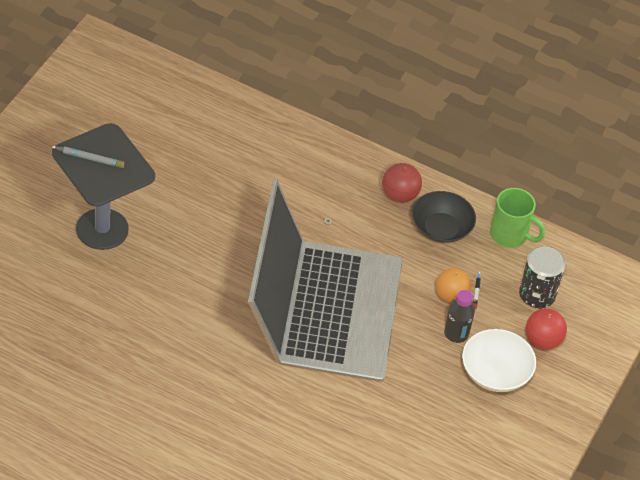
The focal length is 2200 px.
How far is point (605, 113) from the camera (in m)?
5.562
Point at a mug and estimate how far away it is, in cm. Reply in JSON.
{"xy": [514, 218], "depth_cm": 431.4}
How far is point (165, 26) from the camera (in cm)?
561.8
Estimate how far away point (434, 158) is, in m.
5.417
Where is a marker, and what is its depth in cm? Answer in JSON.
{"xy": [91, 156], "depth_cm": 415.7}
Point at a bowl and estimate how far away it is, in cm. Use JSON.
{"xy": [499, 360], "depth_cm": 420.3}
